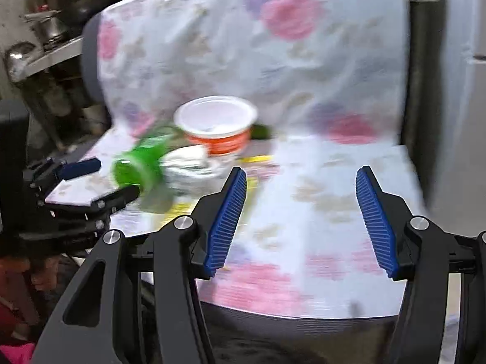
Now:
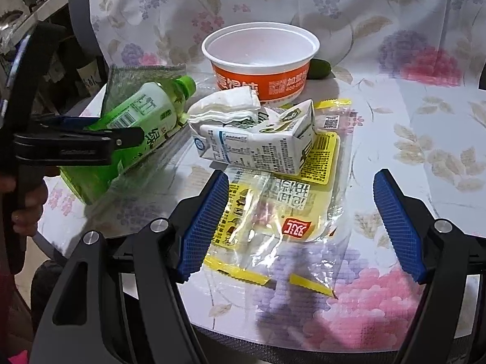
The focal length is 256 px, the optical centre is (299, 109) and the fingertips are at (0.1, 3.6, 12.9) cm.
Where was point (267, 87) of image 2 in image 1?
[216, 146]
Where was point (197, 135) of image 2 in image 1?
[166, 174]
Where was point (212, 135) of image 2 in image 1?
[174, 174]
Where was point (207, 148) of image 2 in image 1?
[172, 182]
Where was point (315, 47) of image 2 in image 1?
[252, 118]
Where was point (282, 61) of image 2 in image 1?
[226, 129]
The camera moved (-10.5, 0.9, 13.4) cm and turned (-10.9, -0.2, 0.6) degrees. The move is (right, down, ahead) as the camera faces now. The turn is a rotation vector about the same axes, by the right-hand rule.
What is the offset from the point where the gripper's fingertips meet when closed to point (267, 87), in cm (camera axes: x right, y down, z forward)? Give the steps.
In image 1: (216, 146)
Lens distortion: too large to triangulate
Depth by eye: about 28.0 cm
Right of the camera = (x - centre x) * depth / focal length = (267 - 299) * 28.0 / 256 = -3.5 cm
Down from the camera = (y - centre y) * depth / focal length = (87 - 109) * 28.0 / 256 = -2.4 cm
From the fingertips = (right, down, depth) - fingertips = (-3.5, -2.4, 28.0) - (0.1, 3.6, 12.9) = (-3.6, -6.0, 15.1) cm
Would the fingertips close on that exact spot? no
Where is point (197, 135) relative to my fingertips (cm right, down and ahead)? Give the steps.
In image 1: (166, 174)
Lens distortion: too large to triangulate
Depth by eye: about 22.5 cm
Right of the camera: about -9.5 cm
Down from the camera: about 2.4 cm
From the fingertips = (right, down, depth) - fingertips = (-9.5, 2.4, 22.5) - (0.1, 3.6, 12.9) = (-9.6, -1.2, 9.6) cm
Would the fingertips close on that exact spot? no
